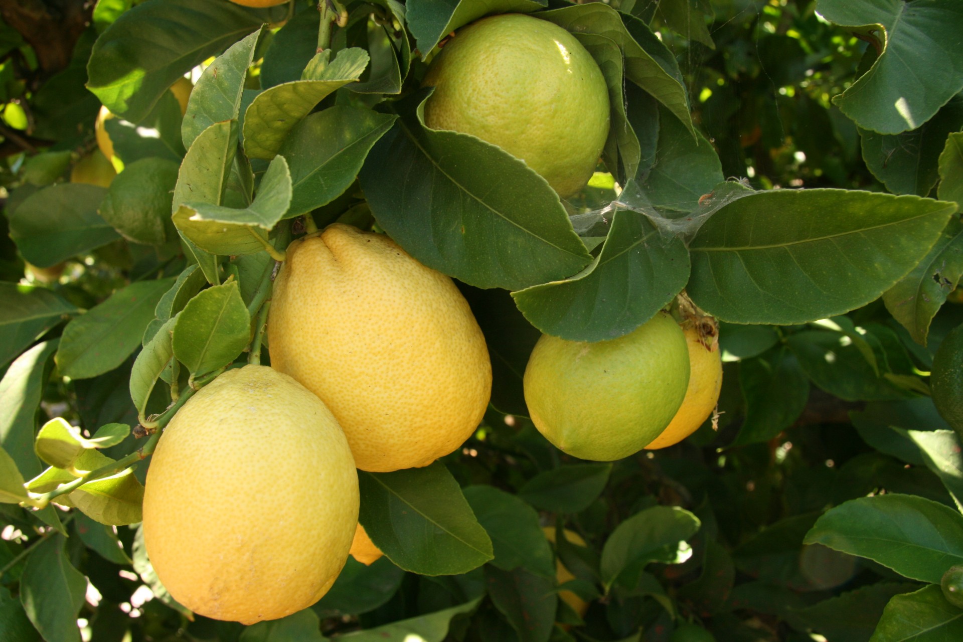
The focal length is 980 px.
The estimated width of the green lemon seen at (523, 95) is 2.9 inches.
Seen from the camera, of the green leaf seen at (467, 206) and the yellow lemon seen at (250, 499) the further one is the green leaf.
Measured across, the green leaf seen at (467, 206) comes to 2.1 inches.
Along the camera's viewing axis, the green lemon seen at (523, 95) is 15.1 inches out.
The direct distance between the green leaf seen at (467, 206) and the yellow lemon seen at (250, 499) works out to 5.5 inches.
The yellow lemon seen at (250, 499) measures 2.9 inches across.
